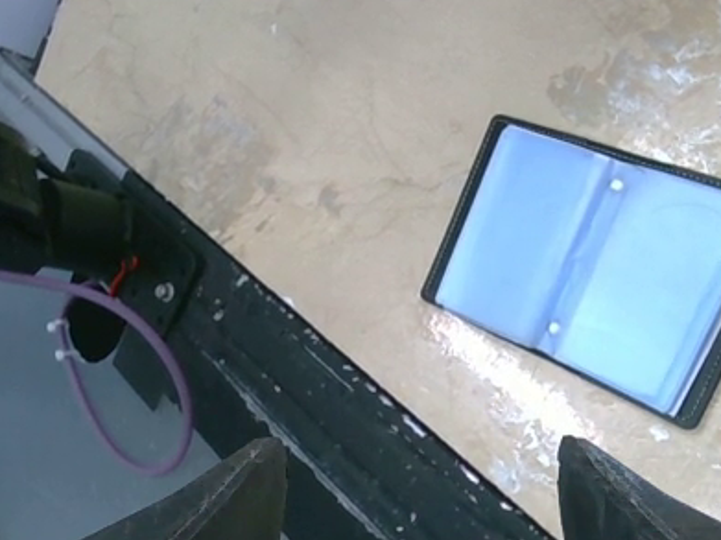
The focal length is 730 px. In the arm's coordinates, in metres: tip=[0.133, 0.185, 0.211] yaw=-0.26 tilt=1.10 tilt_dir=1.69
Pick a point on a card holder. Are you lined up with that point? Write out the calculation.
Card holder: pixel (620, 264)
Spot straight below the gripper: (692, 445)
Error right in the image ≈ -0.027 m
Error up in the image ≈ 0.082 m
Image right, in the arm's axes = (cos(yaw), sin(yaw)) = (cos(-0.26), sin(-0.26)) = (0.966, -0.257)
Image up, in the arm's axes = (-sin(yaw), cos(yaw)) = (0.257, 0.966)
Move = error right * image right + error up * image up = -0.027 * (0.966, -0.257) + 0.082 * (0.257, 0.966) = (-0.005, 0.086) m
New position = tip + move = (0.133, 0.185) + (-0.005, 0.086) = (0.128, 0.271) m
Distance to move = sqrt((-0.005)^2 + 0.086^2) = 0.086 m
Lined up (within 0.02 m)? 0.086 >= 0.02, so no
